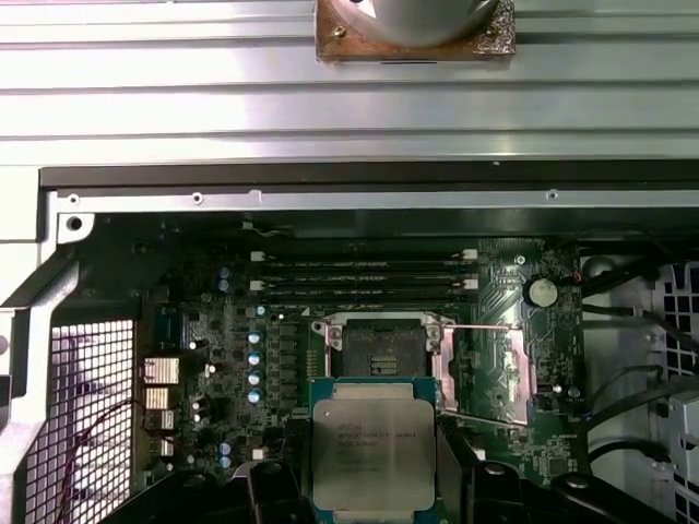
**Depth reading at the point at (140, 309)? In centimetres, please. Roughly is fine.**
29 centimeters

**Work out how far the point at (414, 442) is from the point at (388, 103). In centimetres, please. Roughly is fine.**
27 centimeters

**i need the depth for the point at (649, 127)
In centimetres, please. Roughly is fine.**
33 centimeters

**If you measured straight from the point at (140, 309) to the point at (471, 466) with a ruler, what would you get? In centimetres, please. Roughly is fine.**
24 centimeters

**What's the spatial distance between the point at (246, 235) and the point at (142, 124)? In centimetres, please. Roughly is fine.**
13 centimeters

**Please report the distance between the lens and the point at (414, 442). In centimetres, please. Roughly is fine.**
15 centimeters

